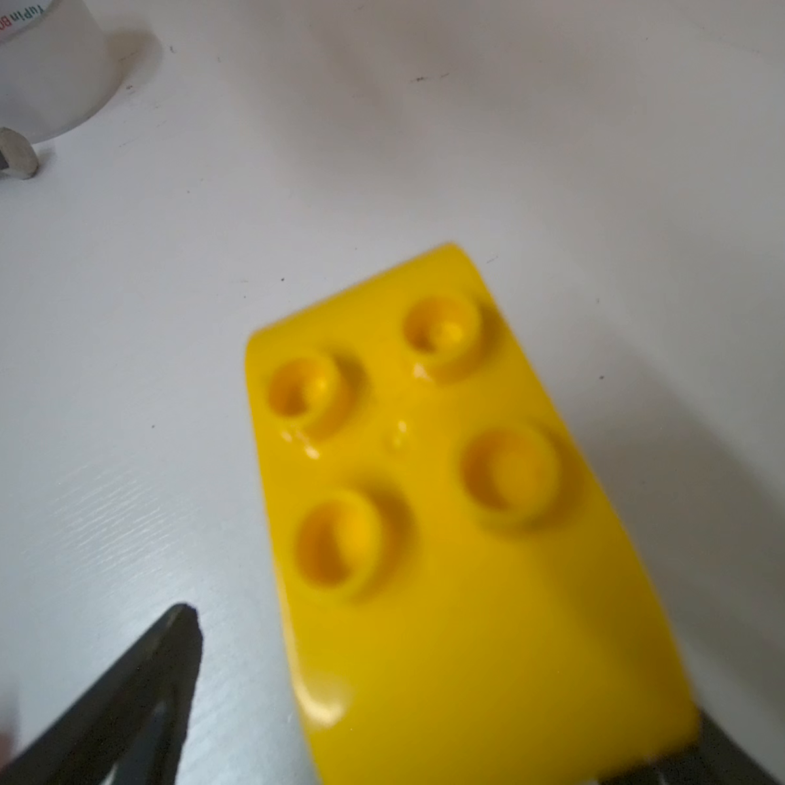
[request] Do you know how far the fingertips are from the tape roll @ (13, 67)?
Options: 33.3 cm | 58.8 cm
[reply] 33.3 cm
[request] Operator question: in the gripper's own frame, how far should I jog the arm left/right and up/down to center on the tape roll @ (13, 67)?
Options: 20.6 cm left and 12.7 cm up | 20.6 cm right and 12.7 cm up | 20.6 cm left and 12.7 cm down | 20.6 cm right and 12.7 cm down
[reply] 20.6 cm left and 12.7 cm up
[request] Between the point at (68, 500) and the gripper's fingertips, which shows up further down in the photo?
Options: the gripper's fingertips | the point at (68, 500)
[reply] the gripper's fingertips
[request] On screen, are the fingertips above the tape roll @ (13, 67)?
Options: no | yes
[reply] no
